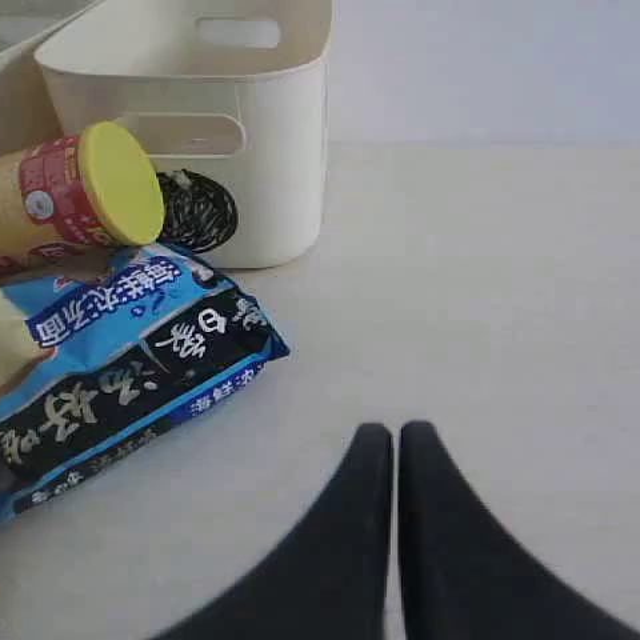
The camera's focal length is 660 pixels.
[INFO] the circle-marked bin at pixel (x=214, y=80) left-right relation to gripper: Left
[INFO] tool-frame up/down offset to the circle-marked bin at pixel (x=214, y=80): Up 5 cm
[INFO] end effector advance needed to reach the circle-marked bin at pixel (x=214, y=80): 30 cm
